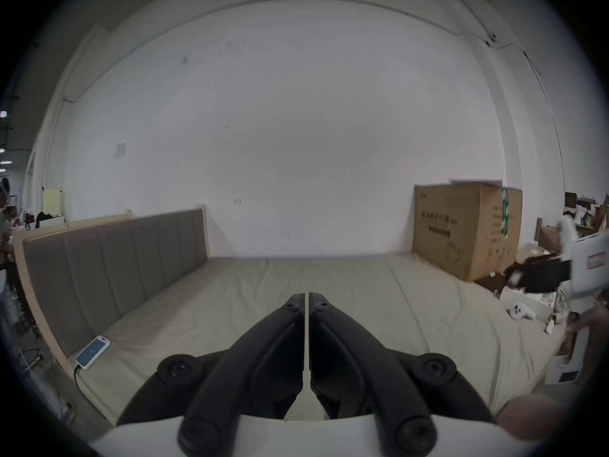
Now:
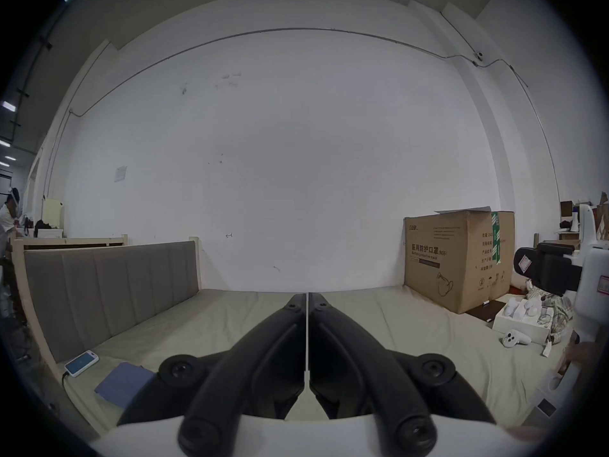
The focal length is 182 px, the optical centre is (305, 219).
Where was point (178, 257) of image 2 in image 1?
[185, 225]
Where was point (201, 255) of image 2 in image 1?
[208, 223]
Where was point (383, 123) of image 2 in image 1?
[394, 90]
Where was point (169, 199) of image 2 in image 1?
[173, 168]
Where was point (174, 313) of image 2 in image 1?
[184, 284]
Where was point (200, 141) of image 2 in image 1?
[203, 107]
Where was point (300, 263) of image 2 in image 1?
[310, 227]
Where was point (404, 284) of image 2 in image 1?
[413, 251]
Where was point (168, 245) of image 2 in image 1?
[175, 214]
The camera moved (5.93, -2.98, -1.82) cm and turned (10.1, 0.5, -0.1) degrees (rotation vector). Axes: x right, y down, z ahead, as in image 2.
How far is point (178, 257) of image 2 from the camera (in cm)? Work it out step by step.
In image 1: (185, 225)
Lens distortion: too large to triangulate
Depth by eye ≈ 90.5 cm
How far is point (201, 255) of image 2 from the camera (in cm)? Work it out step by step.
In image 1: (208, 223)
Lens distortion: too large to triangulate
Depth by eye ≈ 117.9 cm
